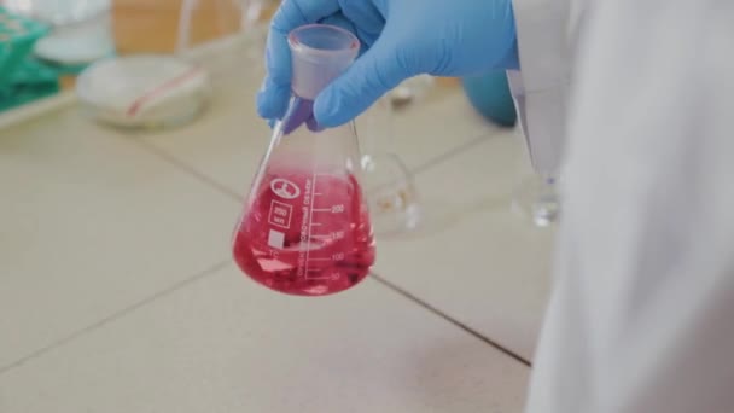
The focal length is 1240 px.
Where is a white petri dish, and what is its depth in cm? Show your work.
Position in the image: (144, 91)
Edges: (76, 91), (209, 92)
Apparent size = √((209 - 76)² + (92 - 91)²) = 133 px
Actual size ≈ 10.0 cm
Distance from the camera = focal length × actual size / apparent size = 1240 × 10.0 / 133 = 93.2 cm
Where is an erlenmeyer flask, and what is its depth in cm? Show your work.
Position in the image: (308, 186)
Edges: (301, 295), (320, 24)
Apparent size = √((320 - 301)² + (295 - 24)²) = 272 px
Actual size ≈ 14.3 cm
Distance from the camera = focal length × actual size / apparent size = 1240 × 14.3 / 272 = 65.2 cm
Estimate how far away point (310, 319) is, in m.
0.73
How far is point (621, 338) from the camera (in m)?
0.52
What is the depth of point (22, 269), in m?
0.76
